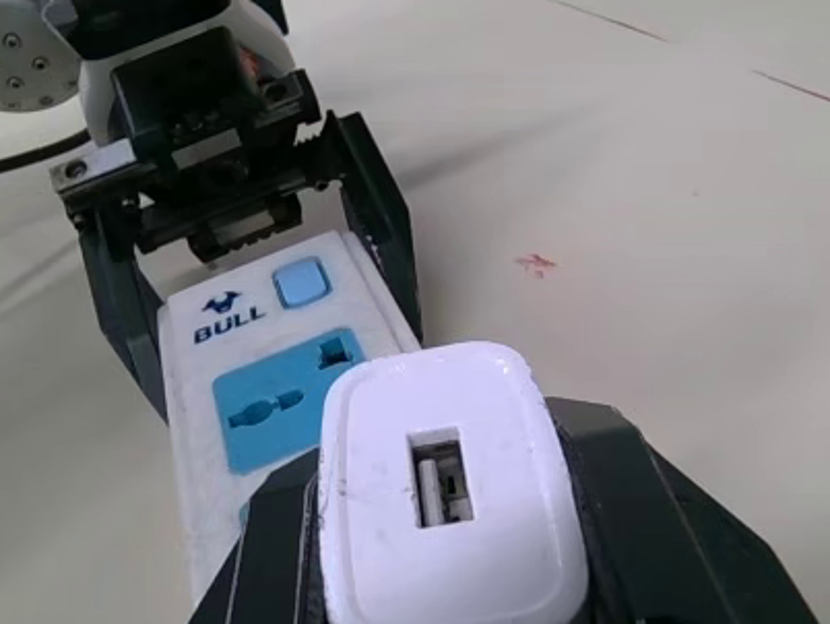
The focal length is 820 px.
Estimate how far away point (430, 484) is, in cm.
7.7
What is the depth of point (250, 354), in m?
0.187
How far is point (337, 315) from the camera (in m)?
0.190
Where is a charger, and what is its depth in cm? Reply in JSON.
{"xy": [451, 536], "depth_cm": 7.0}
